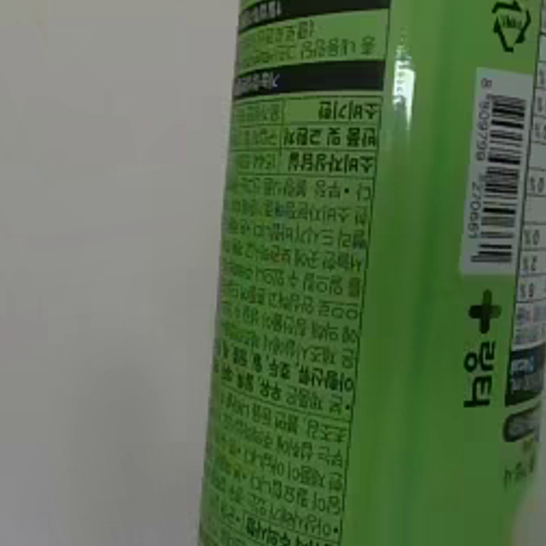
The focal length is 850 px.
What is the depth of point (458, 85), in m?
0.137
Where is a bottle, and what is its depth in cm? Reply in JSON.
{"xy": [375, 382], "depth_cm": 13.6}
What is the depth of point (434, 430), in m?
0.137
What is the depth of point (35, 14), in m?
0.258
